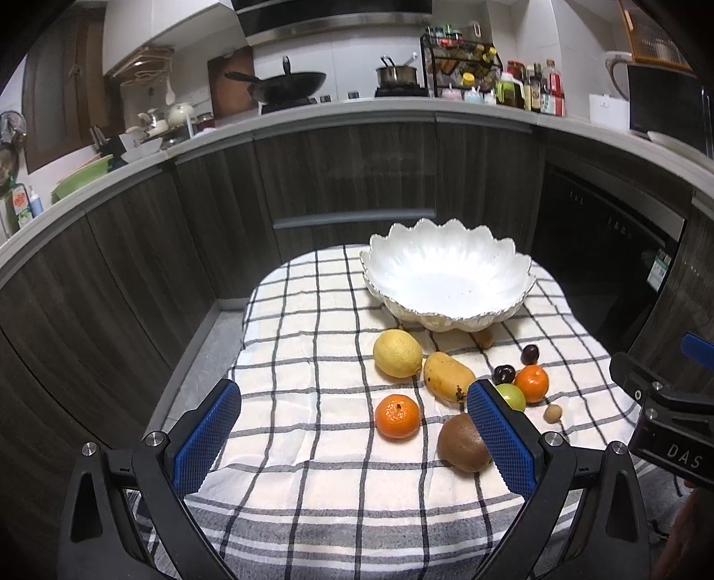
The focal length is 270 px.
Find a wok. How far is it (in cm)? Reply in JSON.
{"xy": [291, 85], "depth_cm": 77.4}
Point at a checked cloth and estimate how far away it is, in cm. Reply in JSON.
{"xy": [306, 492], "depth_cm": 22.2}
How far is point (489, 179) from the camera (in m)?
0.80
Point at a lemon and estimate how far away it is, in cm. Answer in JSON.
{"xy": [397, 353], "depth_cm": 30.6}
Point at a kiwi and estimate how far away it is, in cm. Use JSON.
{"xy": [459, 445], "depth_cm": 21.2}
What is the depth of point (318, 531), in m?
0.19
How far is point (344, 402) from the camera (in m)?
0.31
